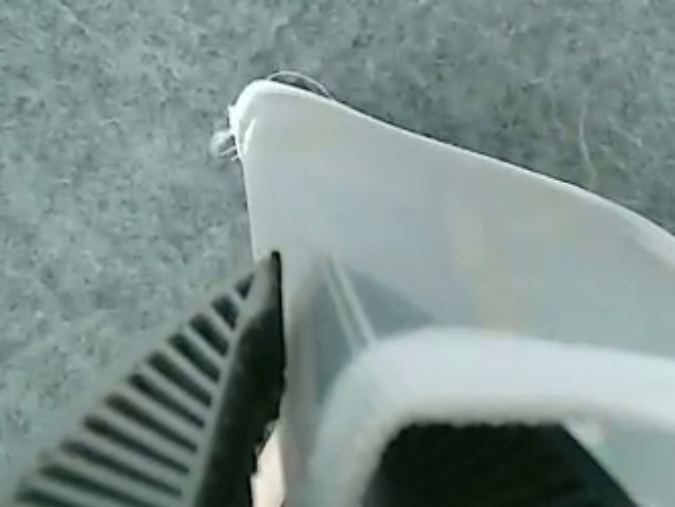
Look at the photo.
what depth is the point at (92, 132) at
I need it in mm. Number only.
276
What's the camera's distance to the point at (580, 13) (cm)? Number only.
31.8
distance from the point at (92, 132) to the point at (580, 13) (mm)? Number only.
173
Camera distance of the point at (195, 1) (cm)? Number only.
29.1
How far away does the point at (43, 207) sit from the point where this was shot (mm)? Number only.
270
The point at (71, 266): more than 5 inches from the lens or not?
yep
